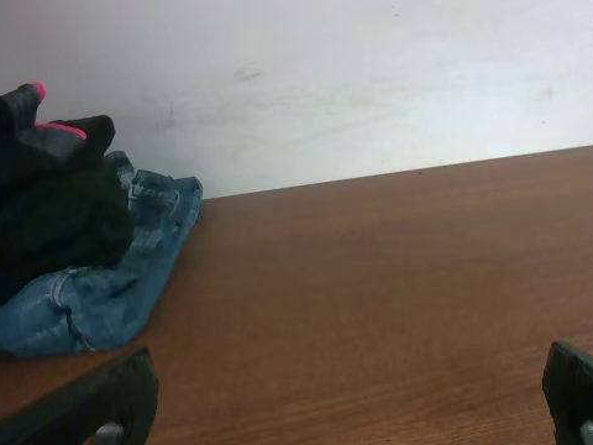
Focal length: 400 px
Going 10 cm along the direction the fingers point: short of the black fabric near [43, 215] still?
Yes.

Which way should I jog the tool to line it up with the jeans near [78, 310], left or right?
Left.

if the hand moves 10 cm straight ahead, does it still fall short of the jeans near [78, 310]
Yes.

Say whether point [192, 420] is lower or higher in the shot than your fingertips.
Lower.

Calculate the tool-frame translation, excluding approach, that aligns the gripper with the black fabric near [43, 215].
27.1 cm to the left, then 7.3 cm down.

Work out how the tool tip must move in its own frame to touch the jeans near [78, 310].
22.9 cm to the left, then 13.7 cm down, then 19.4 cm forward.

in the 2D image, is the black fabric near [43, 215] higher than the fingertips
Yes.

